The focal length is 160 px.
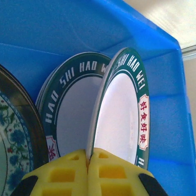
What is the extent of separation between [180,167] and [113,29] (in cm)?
20.6

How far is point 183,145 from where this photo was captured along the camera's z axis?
0.228 m

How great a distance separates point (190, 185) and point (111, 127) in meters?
0.151

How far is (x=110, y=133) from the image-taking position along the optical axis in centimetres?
16.5

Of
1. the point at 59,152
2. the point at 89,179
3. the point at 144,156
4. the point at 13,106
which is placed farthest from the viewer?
the point at 144,156

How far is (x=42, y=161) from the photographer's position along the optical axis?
116mm

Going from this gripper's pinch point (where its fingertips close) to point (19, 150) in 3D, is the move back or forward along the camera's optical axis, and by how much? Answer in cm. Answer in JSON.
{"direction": "forward", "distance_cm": 1.8}

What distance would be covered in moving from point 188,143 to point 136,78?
0.120 metres

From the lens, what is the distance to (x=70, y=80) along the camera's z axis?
16.8 cm

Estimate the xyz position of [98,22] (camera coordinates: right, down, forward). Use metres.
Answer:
(0.000, -0.061, 0.130)

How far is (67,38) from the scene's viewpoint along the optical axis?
5.80 inches

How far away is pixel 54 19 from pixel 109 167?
0.346 ft

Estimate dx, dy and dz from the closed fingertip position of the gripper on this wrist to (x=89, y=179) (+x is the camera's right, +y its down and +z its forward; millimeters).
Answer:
(2, -4, -33)

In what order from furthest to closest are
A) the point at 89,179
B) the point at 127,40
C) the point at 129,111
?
1. the point at 129,111
2. the point at 127,40
3. the point at 89,179

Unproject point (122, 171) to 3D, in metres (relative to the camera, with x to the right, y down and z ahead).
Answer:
(0.010, 0.031, 0.069)

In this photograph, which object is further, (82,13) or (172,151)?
(172,151)

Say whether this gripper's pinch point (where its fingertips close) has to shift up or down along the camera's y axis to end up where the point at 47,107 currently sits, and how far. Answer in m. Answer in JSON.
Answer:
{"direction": "up", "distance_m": 0.027}

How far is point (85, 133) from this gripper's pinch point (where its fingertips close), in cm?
8.9

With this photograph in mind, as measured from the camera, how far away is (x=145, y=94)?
21.5 centimetres

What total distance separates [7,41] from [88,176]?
0.436 ft

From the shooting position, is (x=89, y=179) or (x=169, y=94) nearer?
(x=89, y=179)

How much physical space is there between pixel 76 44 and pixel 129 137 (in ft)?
0.408

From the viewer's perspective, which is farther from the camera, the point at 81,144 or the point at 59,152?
the point at 81,144

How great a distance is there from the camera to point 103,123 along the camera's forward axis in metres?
0.151

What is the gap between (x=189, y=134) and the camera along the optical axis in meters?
0.224

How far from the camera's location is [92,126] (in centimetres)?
8.4

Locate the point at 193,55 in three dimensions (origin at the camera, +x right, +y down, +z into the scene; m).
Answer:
(0.360, -0.160, 0.631)
